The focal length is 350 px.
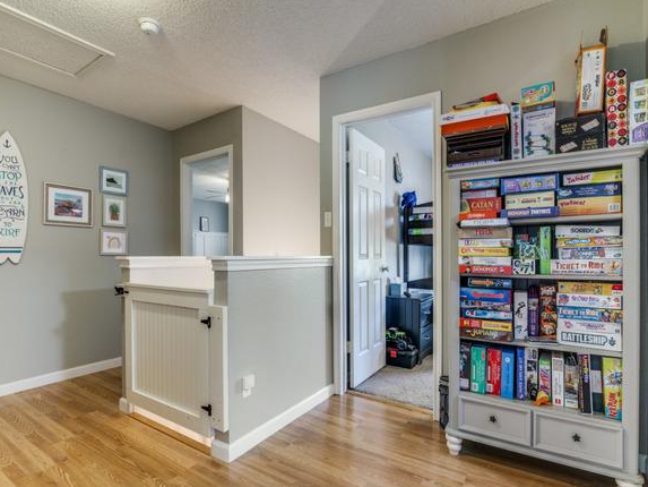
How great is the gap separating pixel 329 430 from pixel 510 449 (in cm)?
96

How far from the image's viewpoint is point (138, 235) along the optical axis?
142 inches

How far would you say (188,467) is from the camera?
1.73 m

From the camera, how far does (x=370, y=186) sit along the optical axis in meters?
3.15

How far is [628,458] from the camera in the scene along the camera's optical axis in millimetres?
1503

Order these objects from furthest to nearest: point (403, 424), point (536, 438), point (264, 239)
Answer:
point (264, 239), point (403, 424), point (536, 438)

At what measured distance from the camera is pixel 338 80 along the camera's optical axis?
9.03ft

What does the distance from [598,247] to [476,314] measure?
607 millimetres

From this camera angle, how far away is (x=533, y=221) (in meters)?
1.76

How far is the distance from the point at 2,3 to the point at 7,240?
5.36 feet

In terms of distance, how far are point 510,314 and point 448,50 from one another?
1.66 m

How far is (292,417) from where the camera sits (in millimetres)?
2235

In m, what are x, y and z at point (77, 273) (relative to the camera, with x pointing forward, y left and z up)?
(3.09, 2.20, -0.27)

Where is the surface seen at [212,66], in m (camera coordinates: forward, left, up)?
(2.62, 0.83, 1.30)

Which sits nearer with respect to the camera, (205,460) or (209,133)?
(205,460)

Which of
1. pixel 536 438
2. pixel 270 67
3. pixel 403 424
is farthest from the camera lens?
pixel 270 67

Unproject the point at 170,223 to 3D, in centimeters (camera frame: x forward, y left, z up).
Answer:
(392, 173, 22)

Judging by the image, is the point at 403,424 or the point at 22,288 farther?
the point at 22,288

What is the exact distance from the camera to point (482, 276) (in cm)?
193

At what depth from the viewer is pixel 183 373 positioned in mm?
1990

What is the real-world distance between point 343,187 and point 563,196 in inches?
56.9

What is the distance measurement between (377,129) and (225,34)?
180 centimetres

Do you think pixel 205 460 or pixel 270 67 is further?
pixel 270 67
